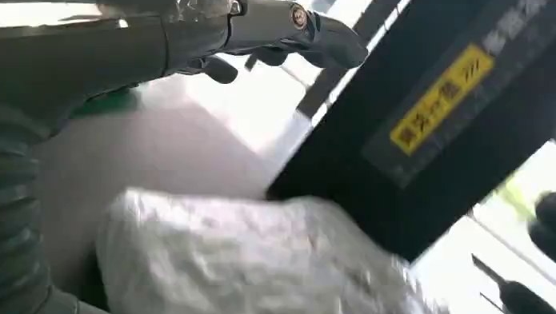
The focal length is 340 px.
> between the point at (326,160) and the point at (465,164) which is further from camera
point at (326,160)
